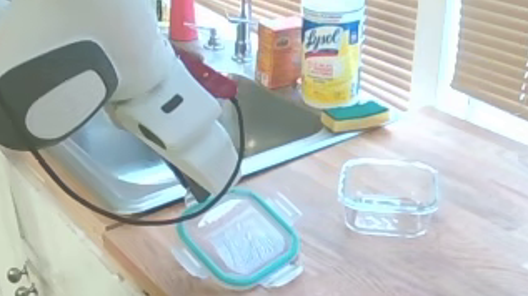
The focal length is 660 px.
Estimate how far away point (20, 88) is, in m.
0.496
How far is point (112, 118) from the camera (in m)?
0.630
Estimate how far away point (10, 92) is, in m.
0.495
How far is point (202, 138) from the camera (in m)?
0.619
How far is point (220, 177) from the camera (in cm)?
64.4
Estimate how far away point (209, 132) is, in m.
0.622
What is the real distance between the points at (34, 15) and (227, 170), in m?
0.225
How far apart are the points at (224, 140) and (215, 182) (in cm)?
4.3
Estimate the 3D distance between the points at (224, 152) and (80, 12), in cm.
18.5
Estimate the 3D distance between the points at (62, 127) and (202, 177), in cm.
14.3
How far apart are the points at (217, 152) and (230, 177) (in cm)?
3.7
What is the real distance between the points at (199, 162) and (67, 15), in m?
0.176
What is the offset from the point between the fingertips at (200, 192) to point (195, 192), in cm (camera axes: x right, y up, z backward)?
-0.2, 0.0, 2.4
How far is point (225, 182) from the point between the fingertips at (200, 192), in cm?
15.3
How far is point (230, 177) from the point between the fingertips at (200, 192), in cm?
15.4
